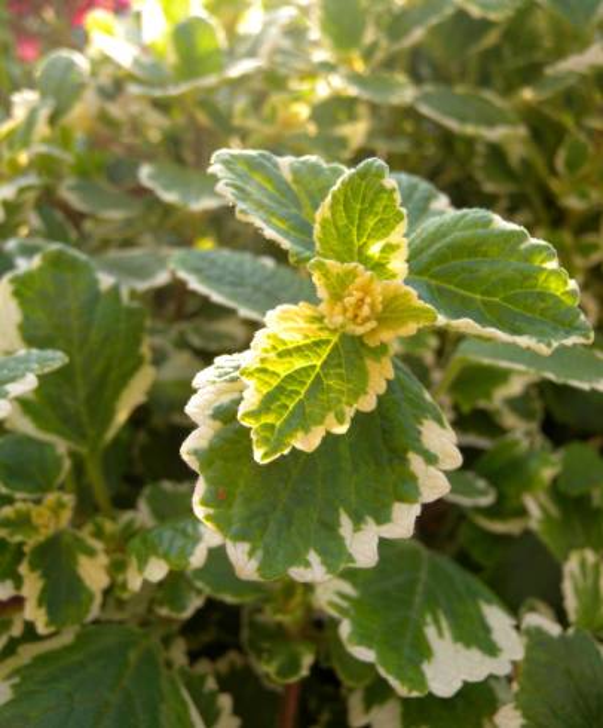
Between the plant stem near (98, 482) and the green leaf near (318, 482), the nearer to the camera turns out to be the green leaf.
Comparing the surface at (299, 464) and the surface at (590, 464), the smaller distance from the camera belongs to the surface at (299, 464).
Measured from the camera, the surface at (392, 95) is 31 cm away.
